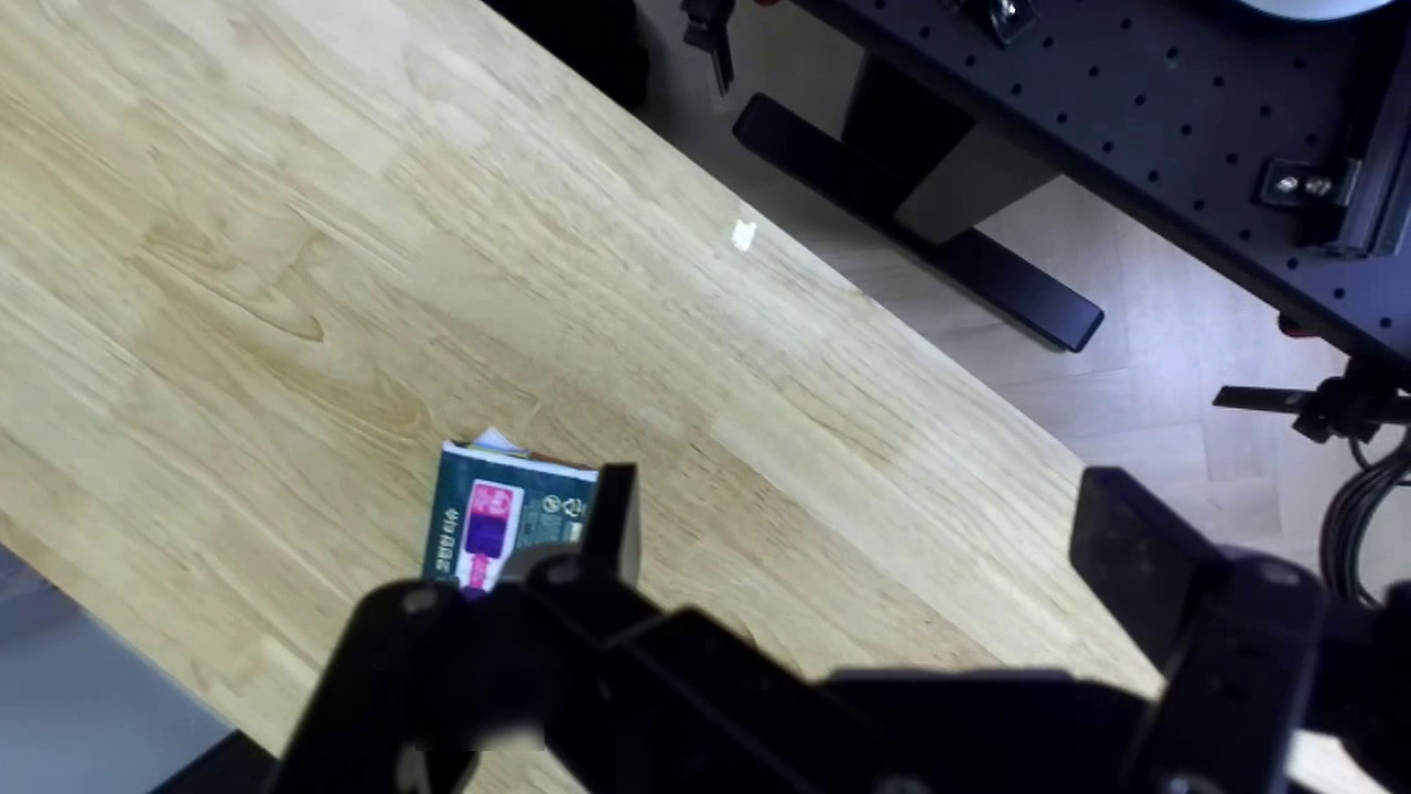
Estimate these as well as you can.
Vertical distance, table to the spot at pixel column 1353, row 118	8 centimeters.
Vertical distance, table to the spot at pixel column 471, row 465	3 centimeters.
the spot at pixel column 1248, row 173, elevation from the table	7 centimeters.
